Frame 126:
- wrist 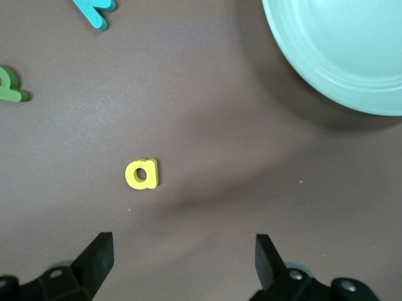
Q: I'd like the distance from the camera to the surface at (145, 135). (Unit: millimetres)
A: 198 mm
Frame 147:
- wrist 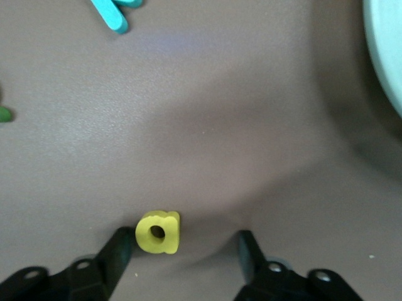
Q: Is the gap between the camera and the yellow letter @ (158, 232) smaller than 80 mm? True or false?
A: False
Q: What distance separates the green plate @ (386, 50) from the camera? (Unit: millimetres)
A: 105 mm
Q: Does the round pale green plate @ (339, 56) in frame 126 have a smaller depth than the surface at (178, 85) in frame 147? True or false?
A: False
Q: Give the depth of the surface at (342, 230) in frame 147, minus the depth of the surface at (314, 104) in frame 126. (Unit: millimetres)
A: -44 mm
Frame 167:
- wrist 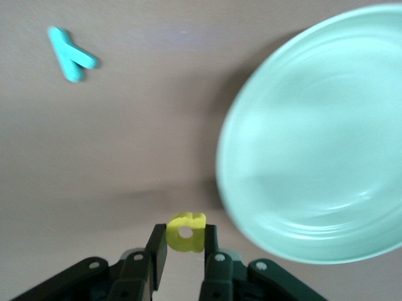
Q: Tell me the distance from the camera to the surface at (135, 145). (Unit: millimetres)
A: 199 mm
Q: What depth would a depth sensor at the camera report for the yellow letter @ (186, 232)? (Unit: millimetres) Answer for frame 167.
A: 160 mm
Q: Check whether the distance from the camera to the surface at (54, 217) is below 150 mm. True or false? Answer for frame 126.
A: False
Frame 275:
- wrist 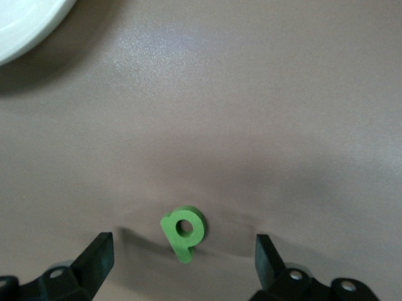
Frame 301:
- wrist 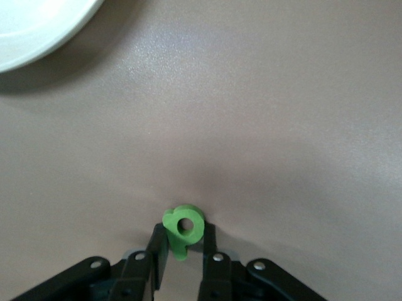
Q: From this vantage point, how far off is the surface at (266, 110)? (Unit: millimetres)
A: 146 mm
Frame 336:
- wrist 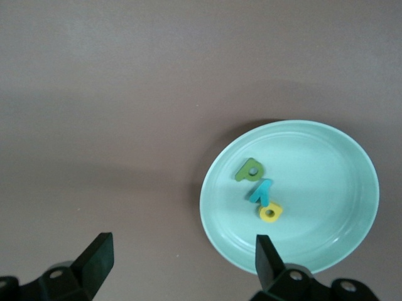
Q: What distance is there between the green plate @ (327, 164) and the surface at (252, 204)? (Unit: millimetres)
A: 99 mm
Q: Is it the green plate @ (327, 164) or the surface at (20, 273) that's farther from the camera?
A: The surface at (20, 273)
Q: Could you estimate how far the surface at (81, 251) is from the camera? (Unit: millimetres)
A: 344 mm
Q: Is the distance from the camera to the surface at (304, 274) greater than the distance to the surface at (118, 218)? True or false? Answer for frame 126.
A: False
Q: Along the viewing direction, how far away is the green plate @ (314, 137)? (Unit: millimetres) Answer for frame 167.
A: 193 mm
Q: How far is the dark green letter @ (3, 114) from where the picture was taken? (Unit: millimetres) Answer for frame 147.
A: 134 mm
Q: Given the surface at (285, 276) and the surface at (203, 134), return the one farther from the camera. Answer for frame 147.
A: The surface at (203, 134)
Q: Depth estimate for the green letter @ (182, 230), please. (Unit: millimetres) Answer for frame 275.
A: 152 mm
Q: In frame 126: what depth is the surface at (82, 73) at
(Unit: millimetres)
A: 188 mm
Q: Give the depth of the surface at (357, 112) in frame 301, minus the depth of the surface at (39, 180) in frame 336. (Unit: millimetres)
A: -174 mm
